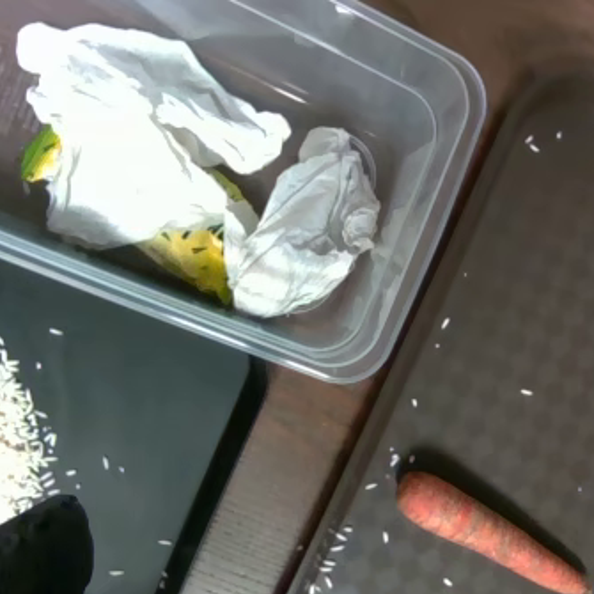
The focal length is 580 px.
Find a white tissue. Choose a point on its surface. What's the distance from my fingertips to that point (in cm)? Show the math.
Where the fingertips would meet: pixel (349, 523), depth ≈ 9.5 cm
White tissue: pixel (289, 259), depth ≈ 25.9 cm
Ahead = object depth - fingertip depth = 25.9 - 9.5 = 16.4 cm
Right of the fingertips ≈ -2.8 cm
Down from the fingertips ≈ -6.1 cm
Straight-line distance = √(ahead² + right² + down²) = √(16.4² + (-2.8)² + (-6.1)²) = 17.7 cm
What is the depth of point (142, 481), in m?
0.296
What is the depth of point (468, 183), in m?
0.315
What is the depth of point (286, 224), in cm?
26.2
